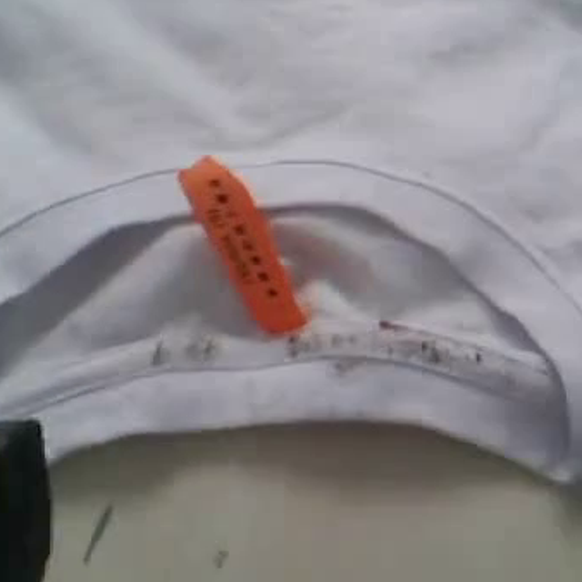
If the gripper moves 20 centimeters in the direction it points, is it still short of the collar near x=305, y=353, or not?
No.
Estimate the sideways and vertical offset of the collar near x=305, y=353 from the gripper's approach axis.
Left: 1.0 centimeters; down: 3.3 centimeters.
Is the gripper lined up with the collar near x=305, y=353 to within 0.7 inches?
No.
